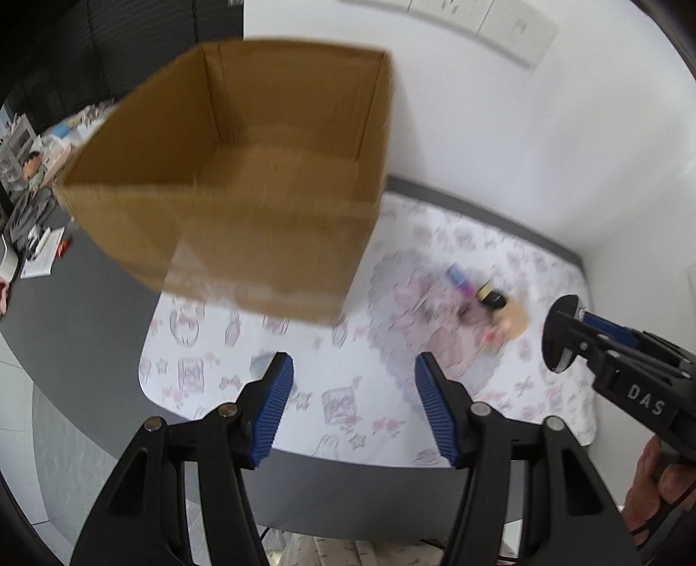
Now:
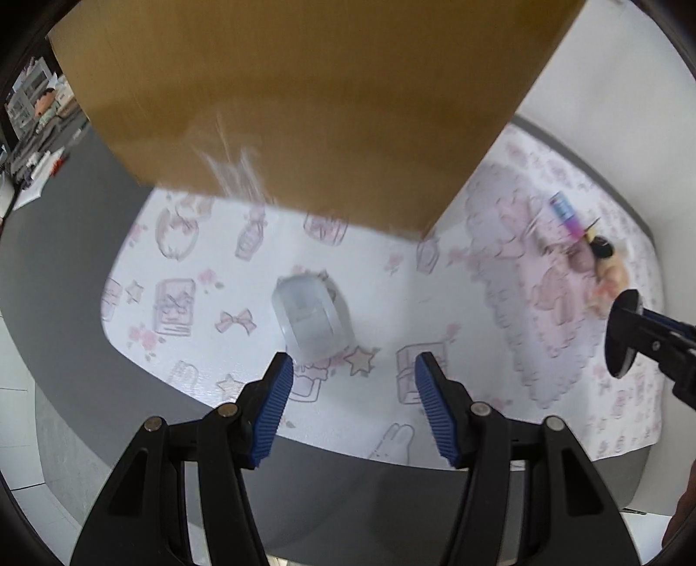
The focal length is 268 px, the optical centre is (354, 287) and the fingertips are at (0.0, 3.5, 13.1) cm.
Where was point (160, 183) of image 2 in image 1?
[165, 290]
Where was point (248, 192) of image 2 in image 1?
[226, 299]
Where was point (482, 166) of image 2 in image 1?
[386, 256]
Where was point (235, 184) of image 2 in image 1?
[216, 293]
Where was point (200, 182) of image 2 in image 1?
[193, 291]
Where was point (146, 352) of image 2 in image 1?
[176, 403]
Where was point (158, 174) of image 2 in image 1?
[162, 282]
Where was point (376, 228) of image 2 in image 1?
[306, 321]
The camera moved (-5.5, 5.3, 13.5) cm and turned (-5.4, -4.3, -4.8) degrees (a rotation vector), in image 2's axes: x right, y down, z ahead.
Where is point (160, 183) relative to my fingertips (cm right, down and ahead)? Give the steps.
In image 1: (165, 290)
Lens distortion: too large to triangulate
Depth by eye ≈ 19.1 cm
Right of the camera ≈ -18.5 cm
Down from the camera ≈ -9.9 cm
Offset = (right, down, depth) - fingertips = (-18.5, -9.9, 19.1) - (0.0, 3.5, 13.1) = (-18.5, -13.4, 6.0) cm
Is that point where the fingertips would close? no
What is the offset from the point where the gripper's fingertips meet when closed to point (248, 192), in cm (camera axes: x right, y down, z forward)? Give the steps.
In image 1: (226, 299)
Lens distortion: too large to triangulate
Depth by eye ≈ 17.9 cm
Right of the camera ≈ -7.9 cm
Down from the camera ≈ -7.1 cm
Offset = (right, down, depth) - fingertips = (-7.9, -7.1, 17.9) - (0.0, 3.5, 13.1) = (-7.9, -10.6, 4.8) cm
Is that point where the fingertips would close? no
